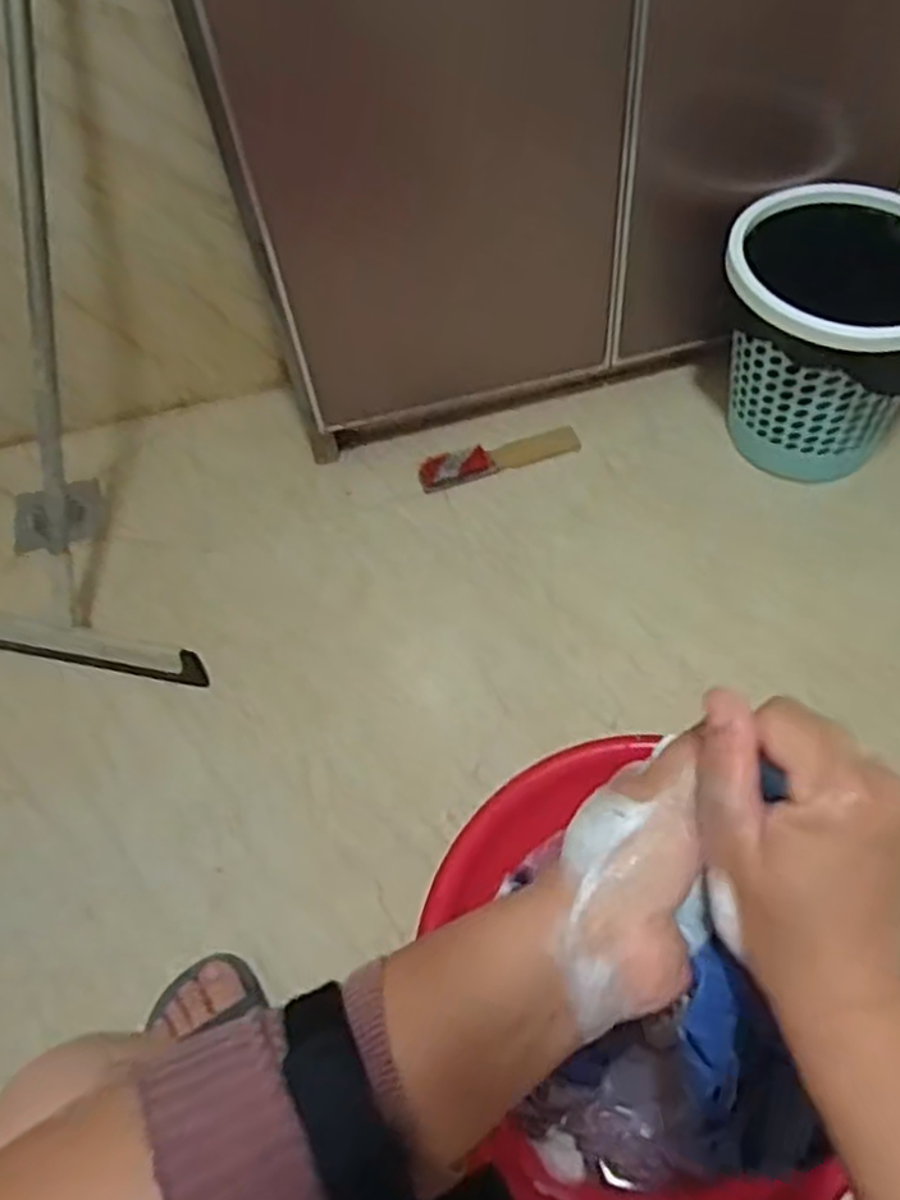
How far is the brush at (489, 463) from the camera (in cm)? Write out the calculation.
Edges: (418, 477), (579, 442)
Real span across the line of sight ~ 21.8 cm
Span in the image = sqrt((579 - 418)**2 + (477 - 442)**2) = 165 px
Focal length ~ 870 px
Distance = focal length * real span / span in the image = 870 * 21.8 / 165 = 114.9 cm
